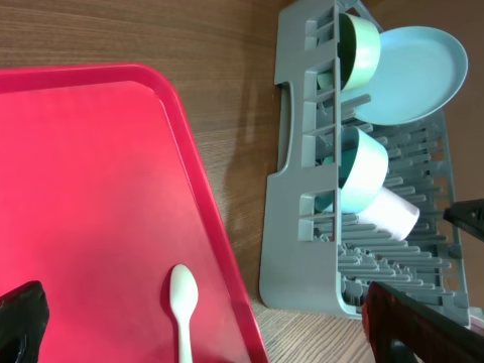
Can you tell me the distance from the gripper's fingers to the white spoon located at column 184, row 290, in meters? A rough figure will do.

0.24m

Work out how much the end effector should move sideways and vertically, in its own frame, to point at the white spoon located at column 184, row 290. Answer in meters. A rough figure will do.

0.02m to the left / 0.17m down

